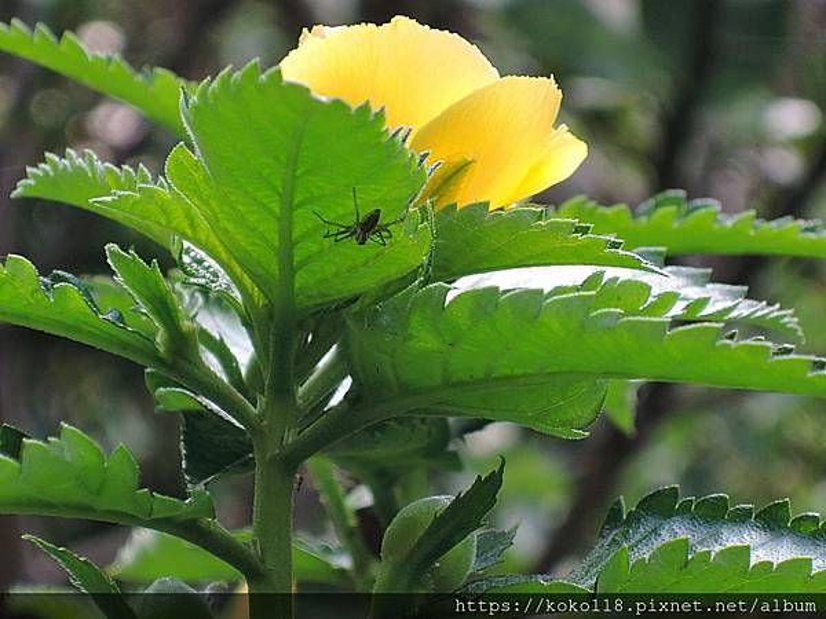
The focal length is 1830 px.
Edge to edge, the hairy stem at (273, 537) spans 0.2 inches.
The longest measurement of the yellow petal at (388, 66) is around 1.3 inches.
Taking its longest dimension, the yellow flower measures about 1.8 inches.
